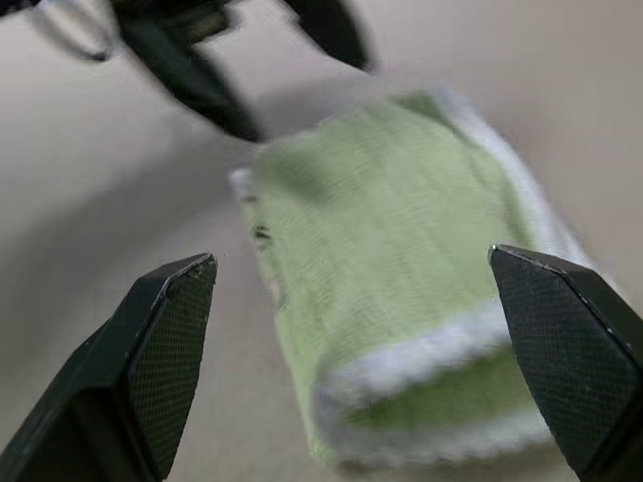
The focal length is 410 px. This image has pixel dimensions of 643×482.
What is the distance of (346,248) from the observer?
0.179 meters

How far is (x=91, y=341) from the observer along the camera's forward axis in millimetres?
63

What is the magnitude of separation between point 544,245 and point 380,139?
9.6 centimetres

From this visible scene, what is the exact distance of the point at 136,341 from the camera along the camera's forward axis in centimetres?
6.2

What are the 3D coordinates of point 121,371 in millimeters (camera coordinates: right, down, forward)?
(-29, 19, 58)

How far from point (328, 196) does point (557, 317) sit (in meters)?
0.137

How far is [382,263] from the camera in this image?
0.167 metres

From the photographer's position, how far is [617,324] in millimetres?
64

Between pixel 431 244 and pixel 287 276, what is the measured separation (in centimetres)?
6.5

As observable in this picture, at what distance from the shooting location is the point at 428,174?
0.645ft

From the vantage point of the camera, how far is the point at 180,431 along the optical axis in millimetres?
75

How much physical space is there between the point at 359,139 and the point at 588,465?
17.9 centimetres

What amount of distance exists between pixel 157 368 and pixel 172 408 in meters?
0.010

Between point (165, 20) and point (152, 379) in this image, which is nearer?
point (152, 379)

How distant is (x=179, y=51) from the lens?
15.4 centimetres

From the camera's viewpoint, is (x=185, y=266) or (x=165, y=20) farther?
(x=165, y=20)

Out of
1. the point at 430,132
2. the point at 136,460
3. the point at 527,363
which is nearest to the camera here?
the point at 136,460

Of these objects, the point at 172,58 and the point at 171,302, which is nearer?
the point at 171,302

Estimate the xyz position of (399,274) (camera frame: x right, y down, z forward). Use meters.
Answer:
(0.031, 0.013, 0.162)

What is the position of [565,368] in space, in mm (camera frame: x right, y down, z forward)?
(44, 23, 72)

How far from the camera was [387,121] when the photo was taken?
224 millimetres

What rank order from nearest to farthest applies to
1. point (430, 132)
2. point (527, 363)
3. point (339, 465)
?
point (527, 363) → point (339, 465) → point (430, 132)
